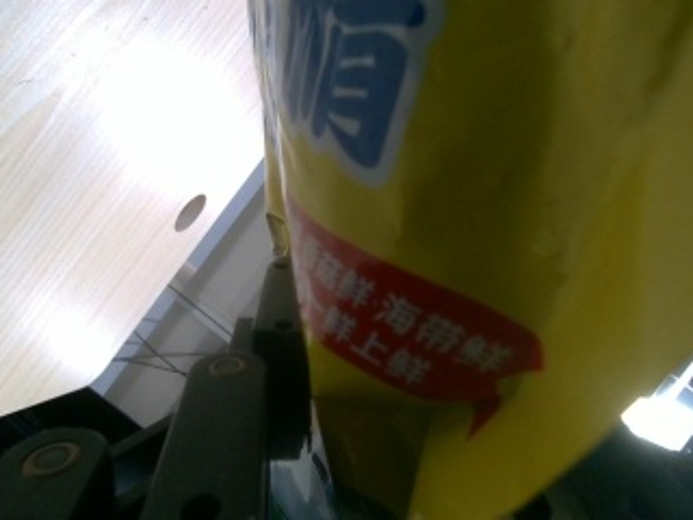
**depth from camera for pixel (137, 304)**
It's about 56.8 centimeters away.

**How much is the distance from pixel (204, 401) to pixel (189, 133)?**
38.6 centimeters

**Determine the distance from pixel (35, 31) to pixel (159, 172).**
About 19.4 centimeters, straight-line.

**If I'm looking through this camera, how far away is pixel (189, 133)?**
Close to 40.7 centimeters.

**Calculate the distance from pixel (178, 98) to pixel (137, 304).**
About 30.7 centimeters.

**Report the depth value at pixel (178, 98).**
About 35.7 centimeters from the camera.

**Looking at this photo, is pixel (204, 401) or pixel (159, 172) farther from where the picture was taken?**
Pixel (159, 172).

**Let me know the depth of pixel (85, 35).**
About 24.1 centimeters from the camera.

